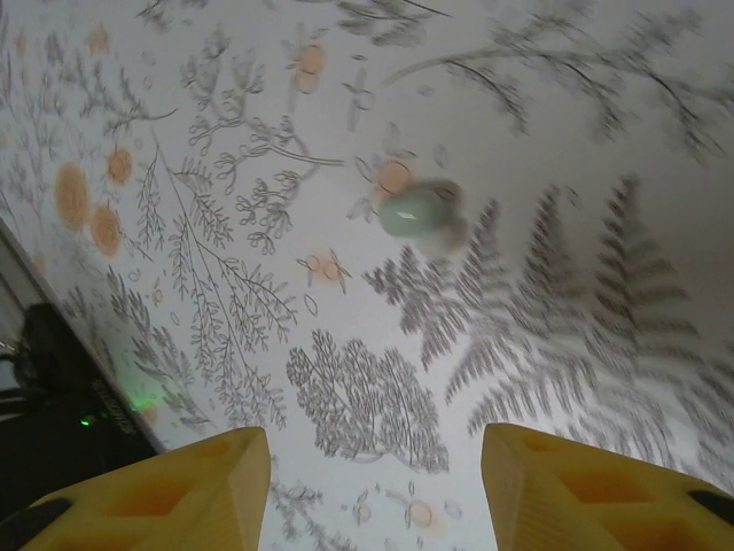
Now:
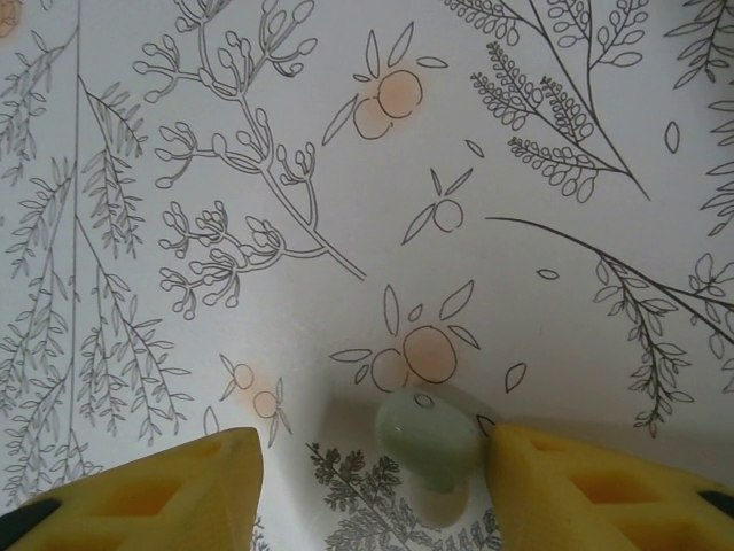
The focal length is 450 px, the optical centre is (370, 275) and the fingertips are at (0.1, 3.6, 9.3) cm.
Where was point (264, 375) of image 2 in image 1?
[322, 254]
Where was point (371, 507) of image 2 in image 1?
[412, 289]
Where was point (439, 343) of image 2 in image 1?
[395, 168]
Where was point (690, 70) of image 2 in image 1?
out of view
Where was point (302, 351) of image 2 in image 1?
[334, 226]
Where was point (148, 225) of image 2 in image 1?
[231, 218]
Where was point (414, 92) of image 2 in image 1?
[317, 53]
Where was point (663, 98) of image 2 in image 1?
out of view
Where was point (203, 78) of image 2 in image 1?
[222, 124]
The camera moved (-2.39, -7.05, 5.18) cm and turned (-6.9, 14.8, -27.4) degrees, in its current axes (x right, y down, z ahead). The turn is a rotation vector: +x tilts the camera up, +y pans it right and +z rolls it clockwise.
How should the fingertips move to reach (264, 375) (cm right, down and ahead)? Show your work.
Same point in image 1: (322, 254)
Lens distortion: small
With the camera's turn undone = (322, 254) rotated by (6.9, -14.8, 27.4) degrees = (231, 148)
Parallax in y = 148 − 375 = -227 px
Pixels from centre = 148 − 275 = -127 px
Depth = (focal length × move down − pixels from centre × move ahead) / parallax = (450 × (-7.05) − (-127) × 5.18) / (-227) = (-3172.5 − (-657.86)) / (-227) = -2514.64 / (-227) = 11.1 cm
Right of the camera = (x − centre x) × depth / focal length = (264 − 370) × 11.1 / 450 = -2.6 cm
Down from the camera = (y − centre y) × depth / focal length = (375 − 275) × 11.1 / 450 = 2.5 cm
From the fingertips = (right, down, depth) − fingertips = (-2.6, 2.5, 11.1) − (0.1, 3.6, 9.3) = (-2.7, -1.1, 1.8) cm
Between the fingers? no
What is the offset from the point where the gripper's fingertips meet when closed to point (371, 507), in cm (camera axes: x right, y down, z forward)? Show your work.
Same point in image 1: (412, 289)
Lens distortion: small
With the camera's turn undone = (412, 289) rotated by (6.9, -14.8, 27.4) degrees = (301, 227)
Parallax in y = 227 − 507 = -280 px
Pixels from centre = 227 − 275 = -48 px
Depth = (focal length × move down − pixels from centre × move ahead) / parallax = (450 × (-7.05) − (-48) × 5.18) / (-280) = (-3172.5 − (-248.64)) / (-280) = -2923.86 / (-280) = 10.4 cm
Right of the camera = (x − centre x) × depth / focal length = (371 − 370) × 10.4 / 450 = 0.0 cm
Down from the camera = (y − centre y) × depth / focal length = (507 − 275) × 10.4 / 450 = 5.4 cm
From the fingertips = (right, down, depth) − fingertips = (0.0, 5.4, 10.4) − (0.1, 3.6, 9.3) = (-0.1, 1.8, 1.1) cm
Between the fingers? no
